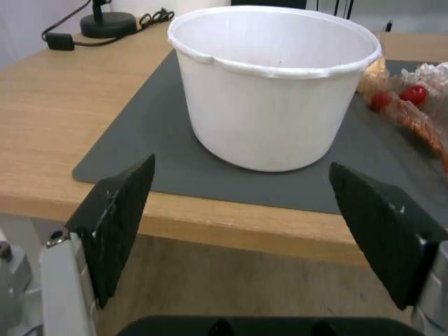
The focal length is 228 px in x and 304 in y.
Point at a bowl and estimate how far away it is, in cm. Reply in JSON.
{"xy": [271, 93], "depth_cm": 18.5}
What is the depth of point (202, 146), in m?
0.272
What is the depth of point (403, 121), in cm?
29.0
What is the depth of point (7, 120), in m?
0.309
